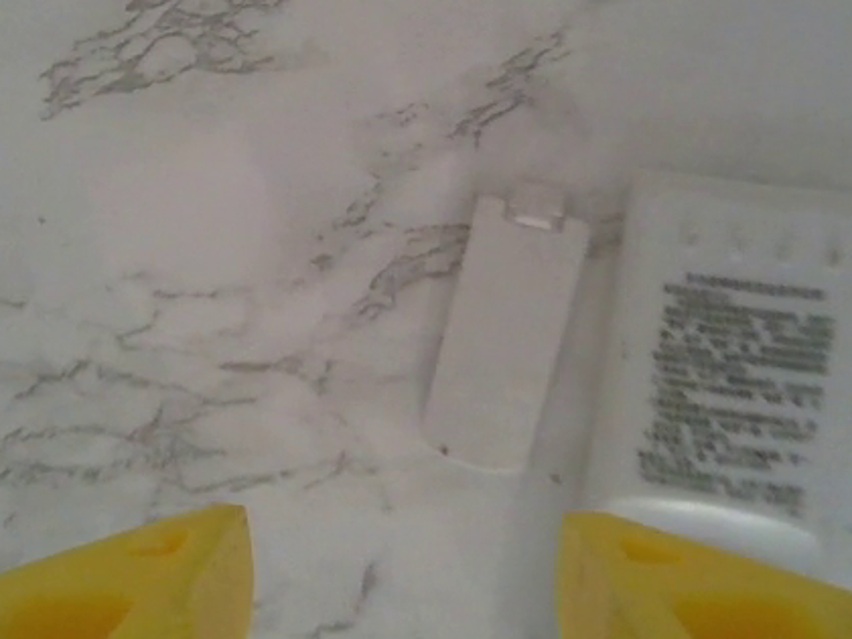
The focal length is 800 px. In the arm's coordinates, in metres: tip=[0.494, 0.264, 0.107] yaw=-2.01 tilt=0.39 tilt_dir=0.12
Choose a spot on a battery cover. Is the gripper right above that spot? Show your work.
Battery cover: pixel (508, 331)
Where the gripper would land: (491, 362)
Error right in the picture ~ 0.004 m
Error up in the picture ~ 0.008 m
Picture right, in the arm's axes = (cos(yaw), sin(yaw)) = (cos(-2.01), sin(-2.01)) = (-0.425, -0.905)
Picture up, in the arm's axes = (-sin(yaw), cos(yaw)) = (0.905, -0.425)
Move = error right * picture right + error up * picture up = 0.004 * (-0.425, -0.905) + 0.008 * (0.905, -0.425) = (0.006, -0.007) m
Goal = tip + move = (0.494, 0.264) + (0.006, -0.007) = (0.500, 0.257) m
Length of the move = sqrt(0.006**2 + (-0.007)**2) = 0.009 m
Lined up (within 0.02 m)? 0.009 < 0.02, so yes
